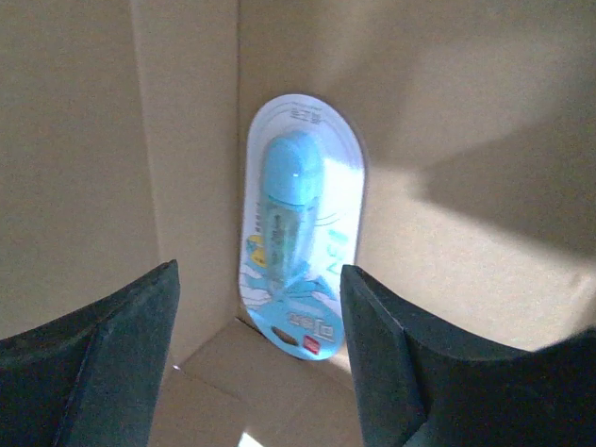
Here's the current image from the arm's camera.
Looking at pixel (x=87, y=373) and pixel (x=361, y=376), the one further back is pixel (x=361, y=376).
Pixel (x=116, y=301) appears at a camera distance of 0.102 m.
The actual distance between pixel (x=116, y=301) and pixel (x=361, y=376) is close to 0.069 m.
